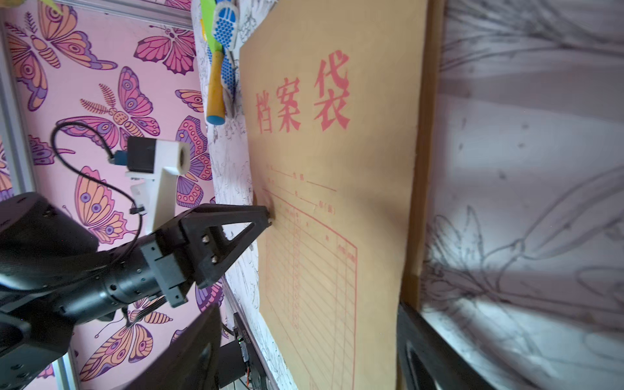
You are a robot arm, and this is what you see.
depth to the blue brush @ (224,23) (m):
0.27
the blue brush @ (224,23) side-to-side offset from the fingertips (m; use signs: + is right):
-0.10
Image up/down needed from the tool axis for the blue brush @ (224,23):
up
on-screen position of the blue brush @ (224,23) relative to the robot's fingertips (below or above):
above
